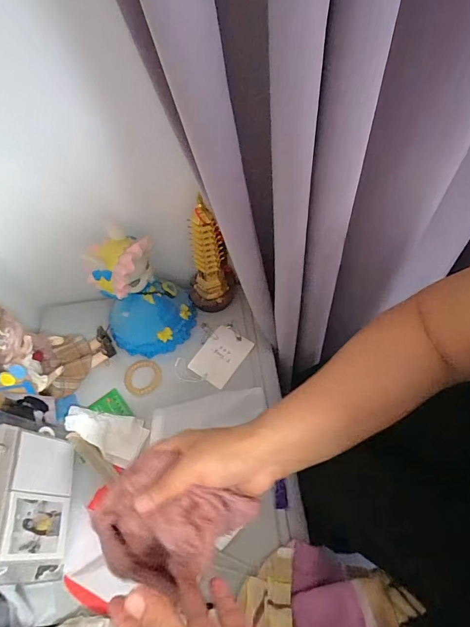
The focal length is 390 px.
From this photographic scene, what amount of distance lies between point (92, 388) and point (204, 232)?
11.81 inches

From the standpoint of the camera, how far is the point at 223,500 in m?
0.34

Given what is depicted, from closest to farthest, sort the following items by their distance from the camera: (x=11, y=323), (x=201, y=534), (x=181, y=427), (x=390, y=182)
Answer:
(x=201, y=534) → (x=390, y=182) → (x=11, y=323) → (x=181, y=427)

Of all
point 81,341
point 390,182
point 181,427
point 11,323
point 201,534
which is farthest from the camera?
point 81,341

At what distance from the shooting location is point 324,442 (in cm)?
35.1

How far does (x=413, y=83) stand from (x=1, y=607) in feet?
2.20

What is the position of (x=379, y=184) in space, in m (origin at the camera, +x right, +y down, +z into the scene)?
(0.158, -0.142, 0.426)

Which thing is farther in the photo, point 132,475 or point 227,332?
point 227,332

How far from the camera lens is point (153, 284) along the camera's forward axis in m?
0.60

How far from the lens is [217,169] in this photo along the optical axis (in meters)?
0.39

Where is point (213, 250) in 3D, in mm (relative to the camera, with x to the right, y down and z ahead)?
(-33, -96, 583)

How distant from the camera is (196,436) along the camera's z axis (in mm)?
363

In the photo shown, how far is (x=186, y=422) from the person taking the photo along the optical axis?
56.5cm

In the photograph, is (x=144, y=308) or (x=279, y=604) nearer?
(x=279, y=604)

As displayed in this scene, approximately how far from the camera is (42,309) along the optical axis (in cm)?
67.8

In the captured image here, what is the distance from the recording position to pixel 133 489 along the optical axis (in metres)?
0.34

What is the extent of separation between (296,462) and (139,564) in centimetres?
15.9

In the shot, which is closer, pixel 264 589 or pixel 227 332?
pixel 264 589

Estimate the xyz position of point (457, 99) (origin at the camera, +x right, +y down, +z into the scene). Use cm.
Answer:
(19.3, -18.7, 33.5)

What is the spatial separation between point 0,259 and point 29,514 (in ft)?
1.24

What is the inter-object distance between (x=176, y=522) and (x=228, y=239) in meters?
0.30

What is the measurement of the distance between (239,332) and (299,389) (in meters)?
0.29

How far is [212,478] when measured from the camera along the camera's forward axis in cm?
33.6
